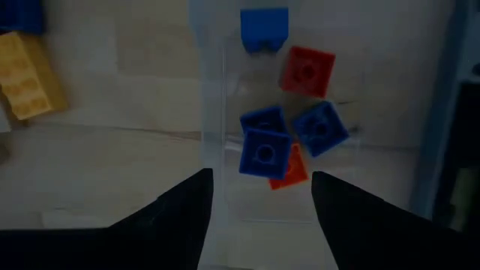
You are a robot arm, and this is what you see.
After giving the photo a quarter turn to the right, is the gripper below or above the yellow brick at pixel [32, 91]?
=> below
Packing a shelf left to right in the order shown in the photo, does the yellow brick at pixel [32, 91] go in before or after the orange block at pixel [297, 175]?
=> before
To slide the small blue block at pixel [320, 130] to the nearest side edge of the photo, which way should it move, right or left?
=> right
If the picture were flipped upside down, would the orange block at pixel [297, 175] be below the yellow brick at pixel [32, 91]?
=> no
